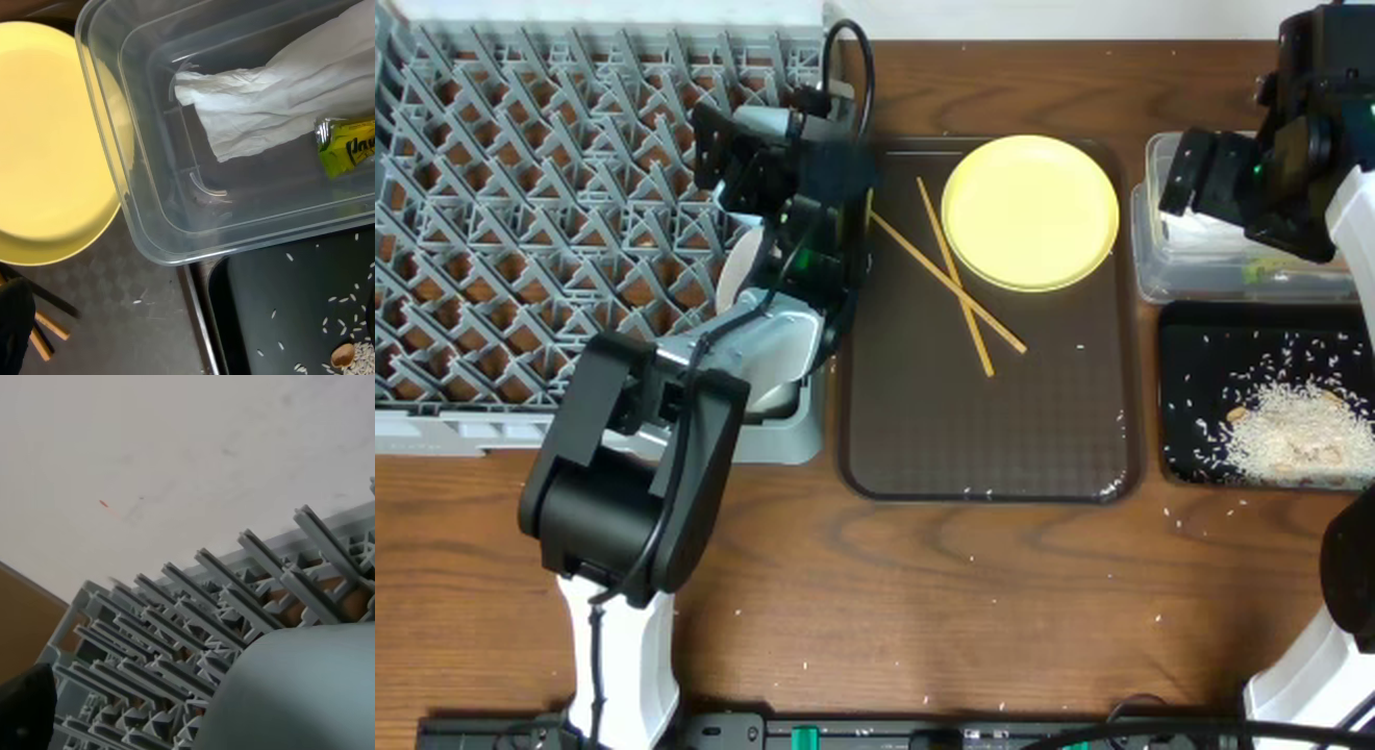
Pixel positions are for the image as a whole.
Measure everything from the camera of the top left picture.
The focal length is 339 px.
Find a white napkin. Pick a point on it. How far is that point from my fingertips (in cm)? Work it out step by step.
Where the fingertips would meet: at (195, 310), depth ~ 9.5 cm
White napkin: at (335, 72), depth ~ 21.6 cm
Ahead = object depth - fingertip depth = 21.6 - 9.5 = 12.1 cm
Right of the fingertips ~ 9.0 cm
Down from the fingertips ~ -10.8 cm
Total distance = sqrt(ahead**2 + right**2 + down**2) = sqrt(12.1**2 + 9.0**2 + (-10.8)**2) = 18.5 cm
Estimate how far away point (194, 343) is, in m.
0.273
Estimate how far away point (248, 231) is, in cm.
16.7
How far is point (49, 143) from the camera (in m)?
0.275
